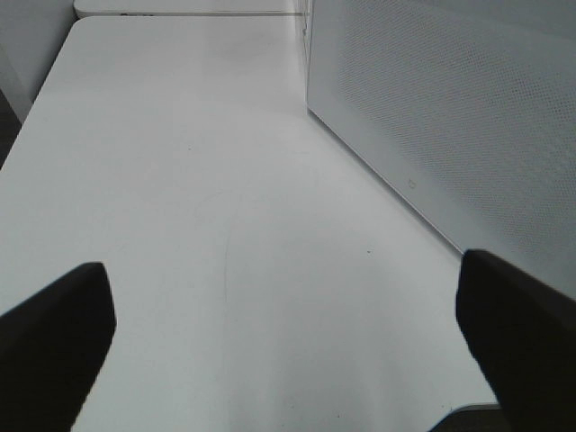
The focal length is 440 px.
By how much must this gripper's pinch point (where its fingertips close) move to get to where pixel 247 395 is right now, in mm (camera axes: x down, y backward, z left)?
(113, -203, 28)

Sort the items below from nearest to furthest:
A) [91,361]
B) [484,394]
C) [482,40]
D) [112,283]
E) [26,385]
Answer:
1. [26,385]
2. [91,361]
3. [482,40]
4. [484,394]
5. [112,283]

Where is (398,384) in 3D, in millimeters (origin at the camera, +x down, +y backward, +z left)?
(140, -332, -83)

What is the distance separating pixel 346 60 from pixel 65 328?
38.7 cm

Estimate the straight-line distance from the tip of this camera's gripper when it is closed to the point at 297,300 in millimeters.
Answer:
261

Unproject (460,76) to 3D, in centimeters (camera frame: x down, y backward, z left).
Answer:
(-8.7, -32.2, -12.5)

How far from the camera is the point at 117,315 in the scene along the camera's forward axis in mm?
363

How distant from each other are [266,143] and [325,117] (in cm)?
7.4

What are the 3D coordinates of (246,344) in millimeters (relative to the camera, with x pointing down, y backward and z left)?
(116, -349, 31)

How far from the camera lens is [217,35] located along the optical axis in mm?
653

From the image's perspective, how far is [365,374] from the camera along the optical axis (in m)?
0.336

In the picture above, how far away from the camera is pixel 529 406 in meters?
0.095

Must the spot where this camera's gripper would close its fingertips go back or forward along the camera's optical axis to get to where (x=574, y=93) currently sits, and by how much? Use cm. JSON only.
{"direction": "forward", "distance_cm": 13.5}

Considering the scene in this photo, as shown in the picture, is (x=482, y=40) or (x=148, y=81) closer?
(x=482, y=40)

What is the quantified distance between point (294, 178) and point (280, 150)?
4.5 centimetres

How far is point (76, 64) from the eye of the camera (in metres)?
0.598

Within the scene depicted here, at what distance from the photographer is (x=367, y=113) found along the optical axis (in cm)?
43.6

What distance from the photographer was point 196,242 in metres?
0.412

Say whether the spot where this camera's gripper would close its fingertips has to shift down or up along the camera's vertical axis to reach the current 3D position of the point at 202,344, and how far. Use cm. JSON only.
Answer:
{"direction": "down", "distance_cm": 8.4}

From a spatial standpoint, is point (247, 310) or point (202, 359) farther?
point (247, 310)

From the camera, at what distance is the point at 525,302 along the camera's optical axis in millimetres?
95

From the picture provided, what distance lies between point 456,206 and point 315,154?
0.169 metres

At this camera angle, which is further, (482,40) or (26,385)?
(482,40)

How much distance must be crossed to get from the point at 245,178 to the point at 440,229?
0.200m

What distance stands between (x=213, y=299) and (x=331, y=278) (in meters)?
0.103

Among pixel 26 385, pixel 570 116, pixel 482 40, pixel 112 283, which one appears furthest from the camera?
pixel 112 283

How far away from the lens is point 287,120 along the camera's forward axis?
53.0 cm
